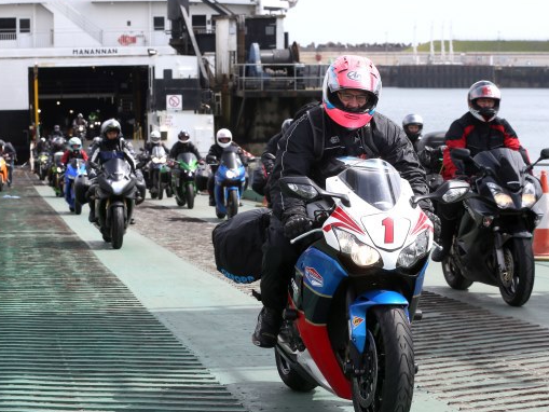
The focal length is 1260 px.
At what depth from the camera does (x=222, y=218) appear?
73.5ft

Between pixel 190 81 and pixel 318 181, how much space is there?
1883 inches

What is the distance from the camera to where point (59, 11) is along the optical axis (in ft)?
193

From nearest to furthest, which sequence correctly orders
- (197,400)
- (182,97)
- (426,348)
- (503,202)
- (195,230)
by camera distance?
(197,400), (426,348), (503,202), (195,230), (182,97)

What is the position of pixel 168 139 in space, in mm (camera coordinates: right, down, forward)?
(-4164, -2614, 49589)

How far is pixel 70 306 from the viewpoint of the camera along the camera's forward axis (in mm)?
10457

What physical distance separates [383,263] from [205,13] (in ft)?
191

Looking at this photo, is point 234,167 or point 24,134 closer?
point 234,167

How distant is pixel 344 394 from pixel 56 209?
67.2ft

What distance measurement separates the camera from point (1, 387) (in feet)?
22.6

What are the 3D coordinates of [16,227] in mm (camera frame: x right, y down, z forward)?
(-4213, 344, 20610)

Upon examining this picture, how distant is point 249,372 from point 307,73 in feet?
167

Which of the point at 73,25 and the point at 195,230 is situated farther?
the point at 73,25

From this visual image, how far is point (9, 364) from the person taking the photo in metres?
7.65

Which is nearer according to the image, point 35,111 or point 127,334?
point 127,334

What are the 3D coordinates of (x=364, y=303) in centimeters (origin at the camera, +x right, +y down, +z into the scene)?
(39, 43, 554)

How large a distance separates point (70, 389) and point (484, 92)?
5632 mm

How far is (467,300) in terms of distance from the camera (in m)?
10.9

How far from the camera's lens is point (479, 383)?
7.09m

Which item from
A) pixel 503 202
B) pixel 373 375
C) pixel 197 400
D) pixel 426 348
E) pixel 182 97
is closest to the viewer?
pixel 373 375

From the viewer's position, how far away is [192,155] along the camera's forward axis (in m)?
26.2

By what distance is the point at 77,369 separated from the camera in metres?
7.52

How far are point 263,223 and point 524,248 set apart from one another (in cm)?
410
